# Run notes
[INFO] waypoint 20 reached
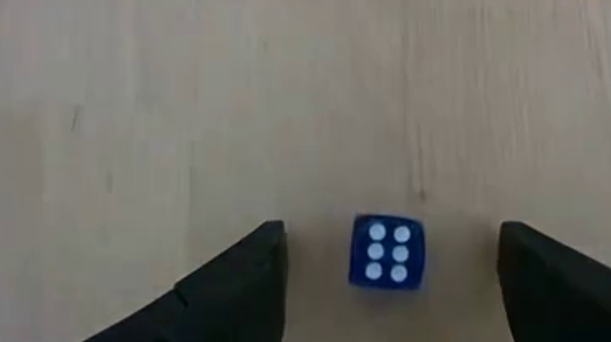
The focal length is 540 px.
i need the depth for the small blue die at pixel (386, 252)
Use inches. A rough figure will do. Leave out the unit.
4
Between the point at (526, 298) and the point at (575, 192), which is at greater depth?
point at (575, 192)
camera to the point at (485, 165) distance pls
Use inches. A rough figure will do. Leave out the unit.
5
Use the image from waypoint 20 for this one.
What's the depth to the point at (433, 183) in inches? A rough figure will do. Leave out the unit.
5
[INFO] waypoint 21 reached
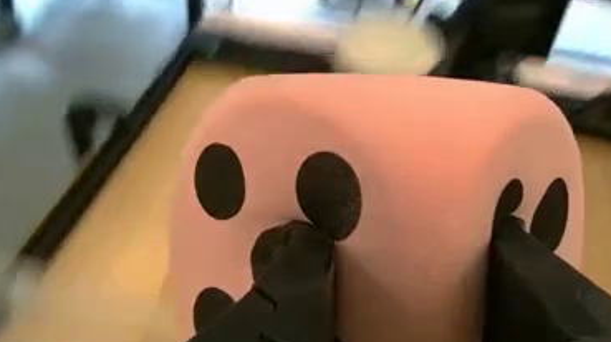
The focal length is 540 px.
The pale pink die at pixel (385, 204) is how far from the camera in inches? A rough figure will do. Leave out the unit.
4
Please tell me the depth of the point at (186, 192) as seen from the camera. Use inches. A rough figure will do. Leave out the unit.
5
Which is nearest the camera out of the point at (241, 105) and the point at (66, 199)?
point at (241, 105)
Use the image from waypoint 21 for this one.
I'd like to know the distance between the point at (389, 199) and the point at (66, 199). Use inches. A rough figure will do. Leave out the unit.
19
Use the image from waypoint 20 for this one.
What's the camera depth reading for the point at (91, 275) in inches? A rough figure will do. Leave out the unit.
5
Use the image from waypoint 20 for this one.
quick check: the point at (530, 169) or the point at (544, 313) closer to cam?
point at (544, 313)
